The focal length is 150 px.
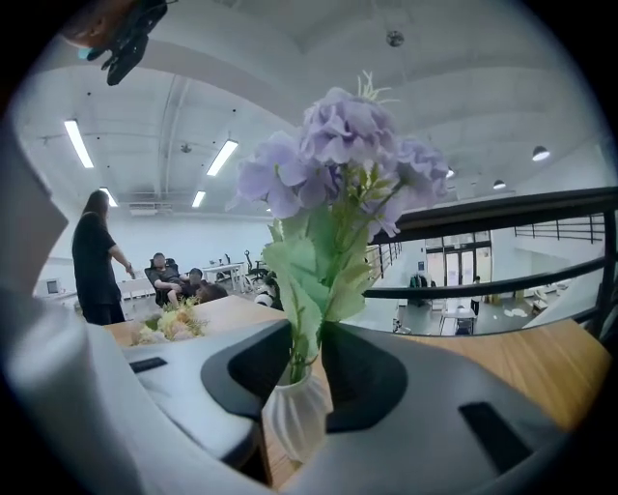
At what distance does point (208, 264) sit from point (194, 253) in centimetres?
62.4

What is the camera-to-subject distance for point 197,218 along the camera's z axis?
452.7 cm

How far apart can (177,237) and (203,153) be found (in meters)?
3.09

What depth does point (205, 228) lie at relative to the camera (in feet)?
15.54

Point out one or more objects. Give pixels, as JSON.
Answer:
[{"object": "white ribbed vase", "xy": [294, 419]}]

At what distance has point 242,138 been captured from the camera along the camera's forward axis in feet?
8.48

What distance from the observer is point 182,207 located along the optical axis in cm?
409.7

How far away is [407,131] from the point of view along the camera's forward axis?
2559 millimetres

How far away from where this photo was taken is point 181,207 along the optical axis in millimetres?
4073

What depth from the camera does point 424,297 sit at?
34.8 centimetres

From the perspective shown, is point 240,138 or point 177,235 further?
point 177,235

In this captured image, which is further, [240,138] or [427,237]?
[240,138]

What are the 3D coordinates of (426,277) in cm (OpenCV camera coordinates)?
(436.3, 107.6, 459.7)

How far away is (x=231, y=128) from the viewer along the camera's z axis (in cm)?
220.8

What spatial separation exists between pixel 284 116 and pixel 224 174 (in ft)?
12.66

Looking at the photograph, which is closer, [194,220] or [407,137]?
[407,137]

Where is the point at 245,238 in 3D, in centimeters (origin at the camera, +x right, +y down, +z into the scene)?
(-267.0, -45.4, 583.4)

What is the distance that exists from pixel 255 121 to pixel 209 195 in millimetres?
3791
